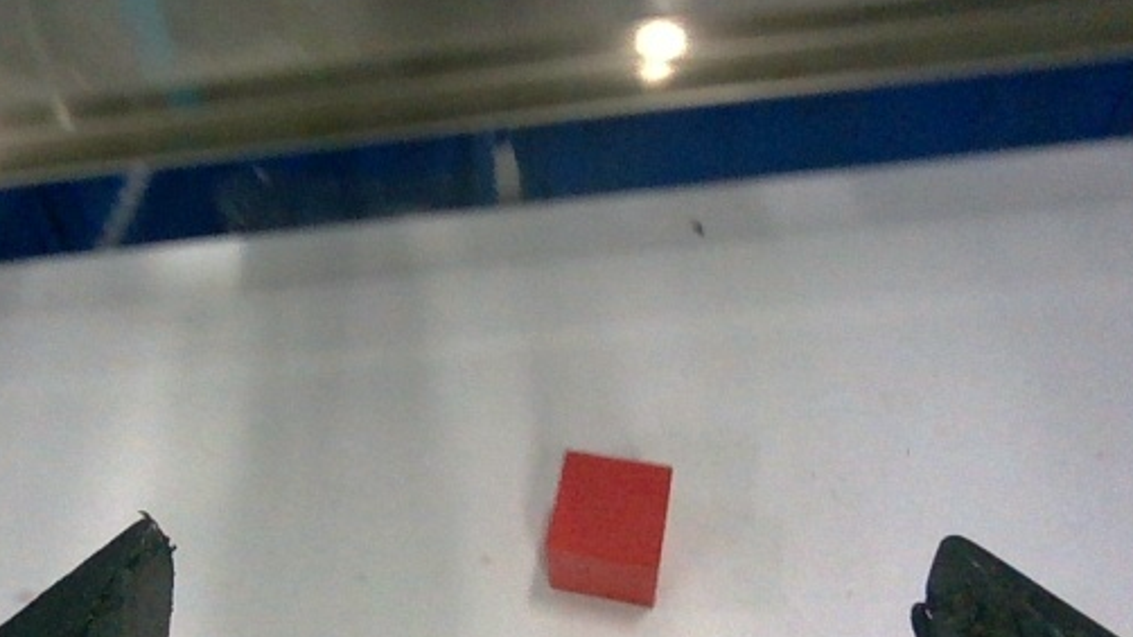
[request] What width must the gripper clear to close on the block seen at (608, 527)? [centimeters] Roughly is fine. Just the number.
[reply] 3
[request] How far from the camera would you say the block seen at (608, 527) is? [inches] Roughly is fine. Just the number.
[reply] 11
